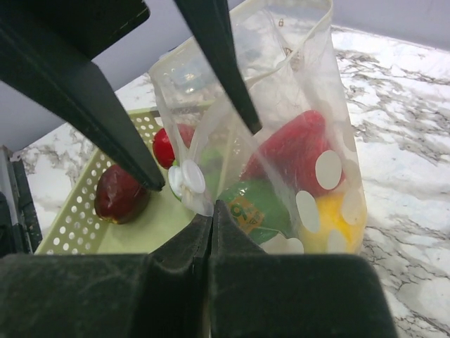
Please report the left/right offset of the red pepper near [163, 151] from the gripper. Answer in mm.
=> 83 mm left.
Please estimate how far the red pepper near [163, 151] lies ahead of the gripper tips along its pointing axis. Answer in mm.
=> Approx. 195 mm.
